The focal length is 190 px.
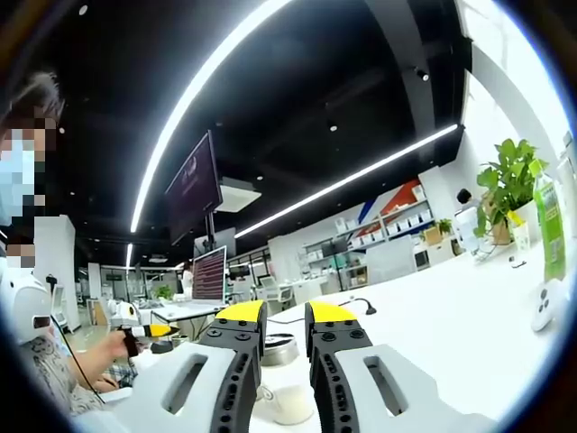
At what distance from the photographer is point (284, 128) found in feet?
8.35

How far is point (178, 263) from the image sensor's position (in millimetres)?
5279

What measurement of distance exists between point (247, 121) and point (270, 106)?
365mm

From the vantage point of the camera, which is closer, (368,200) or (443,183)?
(443,183)

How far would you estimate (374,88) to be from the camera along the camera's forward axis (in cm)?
199.0

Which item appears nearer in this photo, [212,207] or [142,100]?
[212,207]

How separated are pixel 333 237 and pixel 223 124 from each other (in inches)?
179.40

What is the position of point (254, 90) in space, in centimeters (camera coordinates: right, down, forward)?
(-37.7, -146.4, 185.9)

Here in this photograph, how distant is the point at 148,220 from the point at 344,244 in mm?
4744

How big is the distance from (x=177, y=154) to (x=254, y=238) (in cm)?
392.9

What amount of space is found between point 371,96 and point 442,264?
8.004 feet

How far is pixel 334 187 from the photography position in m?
4.03

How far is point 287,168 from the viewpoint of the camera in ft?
11.28

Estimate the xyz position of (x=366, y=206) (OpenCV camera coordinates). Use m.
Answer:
(2.418, -0.275, 5.395)

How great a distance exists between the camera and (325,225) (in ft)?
19.24

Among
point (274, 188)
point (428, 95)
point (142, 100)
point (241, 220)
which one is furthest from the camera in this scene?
point (241, 220)

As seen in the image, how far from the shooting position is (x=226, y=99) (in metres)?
1.88

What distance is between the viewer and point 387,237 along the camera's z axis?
4625 mm

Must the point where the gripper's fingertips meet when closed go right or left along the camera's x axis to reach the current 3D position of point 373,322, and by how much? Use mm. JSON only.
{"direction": "right", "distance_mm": 228}

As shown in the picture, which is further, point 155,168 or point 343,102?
point 343,102

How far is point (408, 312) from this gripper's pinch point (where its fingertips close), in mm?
452

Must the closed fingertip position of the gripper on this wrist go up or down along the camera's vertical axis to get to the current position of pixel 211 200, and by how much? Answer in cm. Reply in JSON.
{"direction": "up", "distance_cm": 11.1}

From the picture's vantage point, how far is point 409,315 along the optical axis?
1.183 feet

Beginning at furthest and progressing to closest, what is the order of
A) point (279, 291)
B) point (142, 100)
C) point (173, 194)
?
point (279, 291) > point (142, 100) > point (173, 194)

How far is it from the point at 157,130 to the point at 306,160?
253.3cm

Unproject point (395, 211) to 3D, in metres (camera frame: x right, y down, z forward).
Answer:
(2.963, -0.100, 4.573)

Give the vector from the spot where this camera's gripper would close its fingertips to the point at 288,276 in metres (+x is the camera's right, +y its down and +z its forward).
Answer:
(0.054, 1.770, 5.315)
